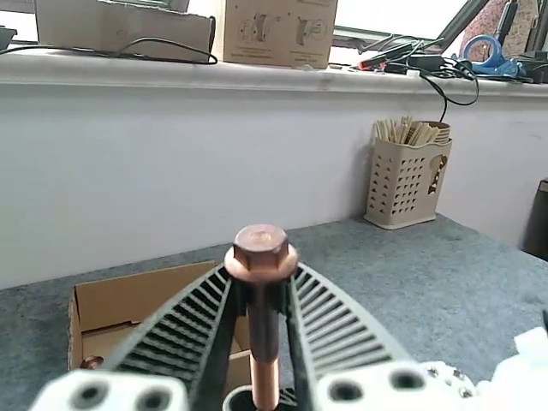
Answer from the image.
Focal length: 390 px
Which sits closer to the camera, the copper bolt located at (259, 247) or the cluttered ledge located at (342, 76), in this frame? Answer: the copper bolt
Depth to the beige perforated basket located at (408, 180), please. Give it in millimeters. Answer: 690 mm
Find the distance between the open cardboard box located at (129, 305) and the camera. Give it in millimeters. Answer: 413 mm
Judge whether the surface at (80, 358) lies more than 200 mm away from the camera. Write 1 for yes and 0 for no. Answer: 1
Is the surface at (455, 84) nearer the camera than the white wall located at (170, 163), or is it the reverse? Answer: the white wall located at (170, 163)
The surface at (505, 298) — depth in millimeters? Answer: 527 mm
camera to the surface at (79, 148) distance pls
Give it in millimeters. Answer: 459 mm
